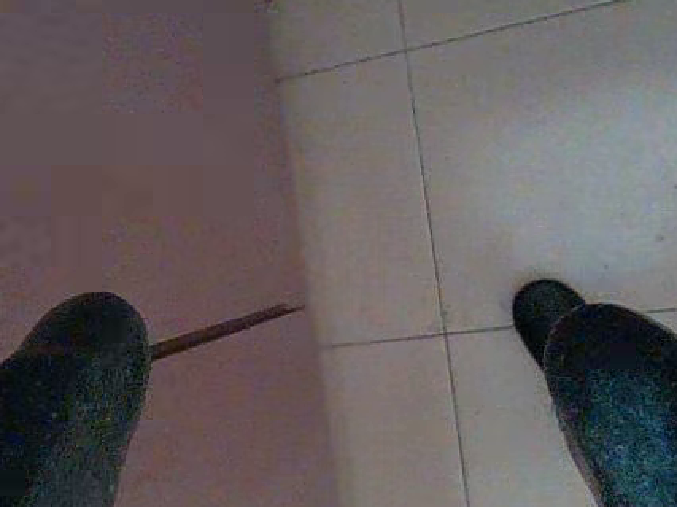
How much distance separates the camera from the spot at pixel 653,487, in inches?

About 2.9 inches

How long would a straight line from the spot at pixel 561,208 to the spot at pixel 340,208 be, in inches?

About 9.0 inches

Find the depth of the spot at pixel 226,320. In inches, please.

About 19.1 inches

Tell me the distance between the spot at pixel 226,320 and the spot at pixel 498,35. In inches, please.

About 15.9 inches

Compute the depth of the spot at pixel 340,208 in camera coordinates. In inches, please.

About 28.0 inches

